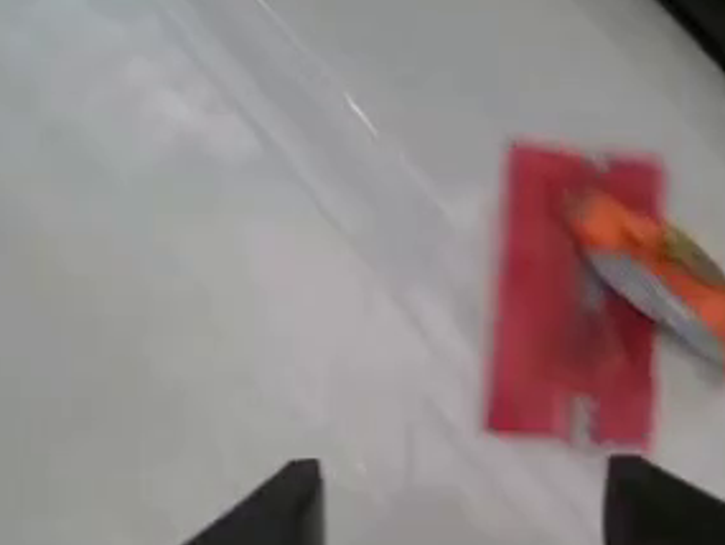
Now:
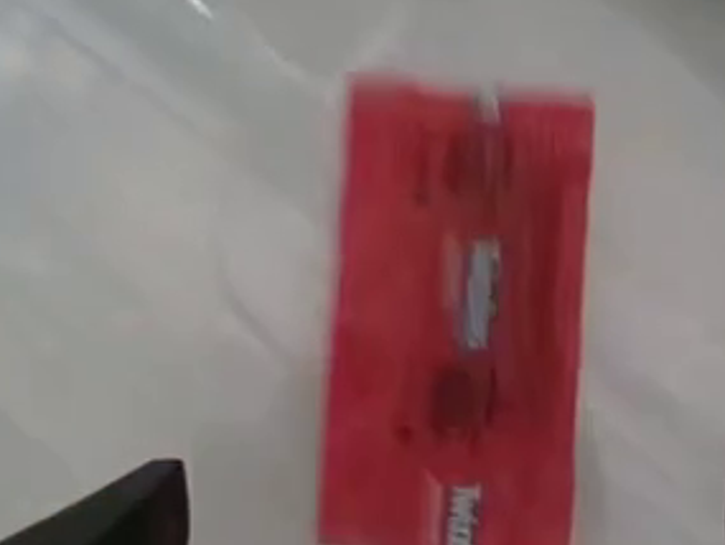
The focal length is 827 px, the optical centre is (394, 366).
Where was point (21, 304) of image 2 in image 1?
[279, 218]
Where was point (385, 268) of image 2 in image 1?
[516, 254]
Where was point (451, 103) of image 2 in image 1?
[577, 158]
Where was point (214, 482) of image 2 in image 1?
[369, 359]
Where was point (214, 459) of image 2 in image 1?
[373, 345]
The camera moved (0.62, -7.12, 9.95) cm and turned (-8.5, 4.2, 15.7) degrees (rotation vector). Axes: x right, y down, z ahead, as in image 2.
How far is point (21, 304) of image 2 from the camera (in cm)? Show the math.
In image 1: (279, 218)
Lens distortion: small
Corrected for the turn = (279, 218) rotated by (8.5, -4.2, -15.7) degrees = (157, 133)
Shift in y = 133 - 304 = -171 px
Pixels from centre = 133 - 366 = -233 px
Depth = (focal length * move down - pixels from centre * move ahead) / shift = (827 * (-7.12) - (-233) * 9.95) / (-171) = (-5888.24 - (-2318.35)) / (-171) = -3569.89 / (-171) = 20.9 cm
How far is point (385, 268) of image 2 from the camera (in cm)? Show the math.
In image 1: (516, 254)
Lens distortion: small
Corrected for the turn = (516, 254) rotated by (8.5, -4.2, -15.7) degrees = (406, 106)
Shift in y = 106 - 268 = -162 px
Pixels from centre = 106 - 366 = -260 px
Depth = (focal length * move down - pixels from centre * move ahead) / shift = (827 * (-7.12) - (-260) * 9.95) / (-162) = (-5888.24 - (-2587)) / (-162) = -3301.24 / (-162) = 20.4 cm
